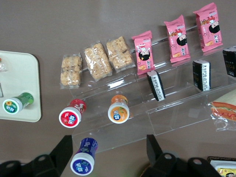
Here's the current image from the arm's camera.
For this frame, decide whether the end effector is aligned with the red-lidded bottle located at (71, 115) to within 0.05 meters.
No
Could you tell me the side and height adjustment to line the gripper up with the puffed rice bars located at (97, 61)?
Left: 0.065 meters; up: 0.100 meters
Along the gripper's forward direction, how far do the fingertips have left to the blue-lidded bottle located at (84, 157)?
About 0.160 meters
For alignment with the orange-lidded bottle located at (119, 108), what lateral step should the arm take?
Right: 0.007 meters
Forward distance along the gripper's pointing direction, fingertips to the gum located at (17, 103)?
About 0.301 meters
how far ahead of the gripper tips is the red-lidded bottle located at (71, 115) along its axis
About 0.208 meters
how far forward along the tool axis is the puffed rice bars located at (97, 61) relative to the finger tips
About 0.320 meters
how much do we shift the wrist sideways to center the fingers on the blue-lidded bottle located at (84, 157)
Left: 0.074 meters
